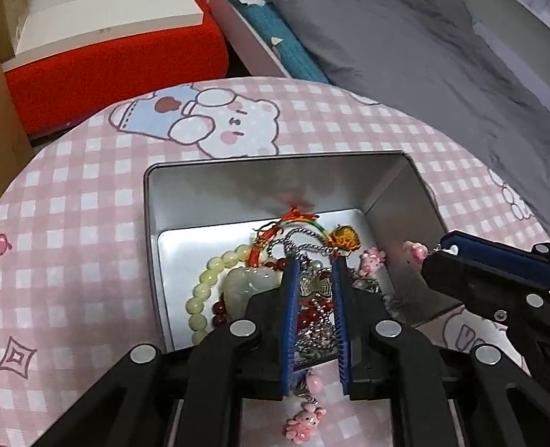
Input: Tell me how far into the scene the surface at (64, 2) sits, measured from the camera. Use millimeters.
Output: 778
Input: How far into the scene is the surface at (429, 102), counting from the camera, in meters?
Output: 0.688
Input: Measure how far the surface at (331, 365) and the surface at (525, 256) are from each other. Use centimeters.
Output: 11.8
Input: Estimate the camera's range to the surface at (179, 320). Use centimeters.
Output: 16.4
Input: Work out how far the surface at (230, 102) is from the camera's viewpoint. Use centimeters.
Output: 24.4
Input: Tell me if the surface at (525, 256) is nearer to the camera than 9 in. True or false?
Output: true
